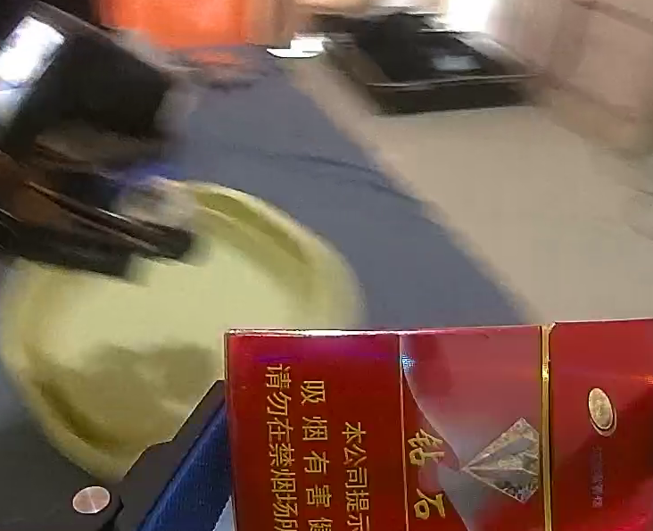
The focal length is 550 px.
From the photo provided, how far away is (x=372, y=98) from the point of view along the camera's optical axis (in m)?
2.013

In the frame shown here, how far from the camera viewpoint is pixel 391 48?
210.3 cm

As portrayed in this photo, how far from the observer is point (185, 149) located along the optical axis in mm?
679

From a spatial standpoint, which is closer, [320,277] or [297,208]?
[320,277]

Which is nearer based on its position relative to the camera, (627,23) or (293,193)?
(293,193)

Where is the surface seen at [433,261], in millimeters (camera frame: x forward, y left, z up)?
(540, -105, 3)

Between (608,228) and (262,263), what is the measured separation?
137.5cm

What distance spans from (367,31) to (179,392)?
212.8 centimetres

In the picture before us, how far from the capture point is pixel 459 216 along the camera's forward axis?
1.535 m

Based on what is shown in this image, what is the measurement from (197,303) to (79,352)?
0.106 meters

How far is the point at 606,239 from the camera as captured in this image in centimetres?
147.3

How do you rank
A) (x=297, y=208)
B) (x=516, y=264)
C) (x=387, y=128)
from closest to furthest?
(x=297, y=208), (x=516, y=264), (x=387, y=128)

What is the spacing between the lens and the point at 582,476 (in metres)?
0.097

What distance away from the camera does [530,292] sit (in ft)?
4.299

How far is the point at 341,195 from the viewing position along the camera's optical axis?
2.028 ft

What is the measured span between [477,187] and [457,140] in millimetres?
293

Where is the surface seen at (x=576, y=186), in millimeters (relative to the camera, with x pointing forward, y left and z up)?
(1682, -808, 261)

